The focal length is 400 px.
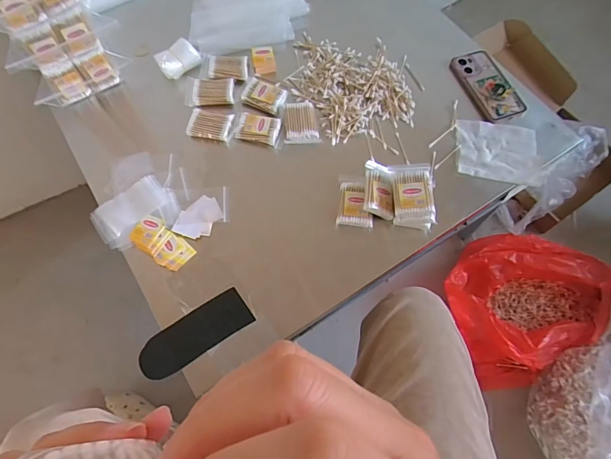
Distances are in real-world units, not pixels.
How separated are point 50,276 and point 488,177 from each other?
3.655 ft

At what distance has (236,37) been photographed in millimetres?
785

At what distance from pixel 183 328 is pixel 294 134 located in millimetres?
368

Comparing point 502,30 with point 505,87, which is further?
point 502,30

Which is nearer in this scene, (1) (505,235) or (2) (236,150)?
(2) (236,150)

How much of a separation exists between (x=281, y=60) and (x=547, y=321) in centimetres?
87.9

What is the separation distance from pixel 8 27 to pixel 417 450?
762 millimetres

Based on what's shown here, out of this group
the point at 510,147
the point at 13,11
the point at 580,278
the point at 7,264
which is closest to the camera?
the point at 13,11

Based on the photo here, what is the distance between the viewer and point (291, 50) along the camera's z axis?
0.786 meters

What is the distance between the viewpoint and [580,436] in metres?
0.799

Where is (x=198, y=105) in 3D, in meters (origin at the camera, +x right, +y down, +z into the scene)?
(-0.195, -0.225, 0.724)

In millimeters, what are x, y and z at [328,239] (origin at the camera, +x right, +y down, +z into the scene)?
(36, 16, 628)

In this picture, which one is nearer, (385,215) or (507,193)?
(385,215)

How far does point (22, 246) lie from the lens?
1107mm

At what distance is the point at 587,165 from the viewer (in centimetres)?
103.6

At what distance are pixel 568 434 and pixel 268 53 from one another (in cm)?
98.0

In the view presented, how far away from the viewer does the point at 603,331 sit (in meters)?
0.913

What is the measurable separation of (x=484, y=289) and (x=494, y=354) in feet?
0.533

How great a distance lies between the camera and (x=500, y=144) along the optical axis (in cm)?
70.7

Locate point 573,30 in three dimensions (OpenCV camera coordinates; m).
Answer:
(0.959, -0.712, 1.421)

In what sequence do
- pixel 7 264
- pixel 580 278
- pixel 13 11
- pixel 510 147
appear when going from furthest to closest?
1. pixel 7 264
2. pixel 580 278
3. pixel 510 147
4. pixel 13 11

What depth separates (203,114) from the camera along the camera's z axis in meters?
0.712

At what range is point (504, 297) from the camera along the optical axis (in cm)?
101.8
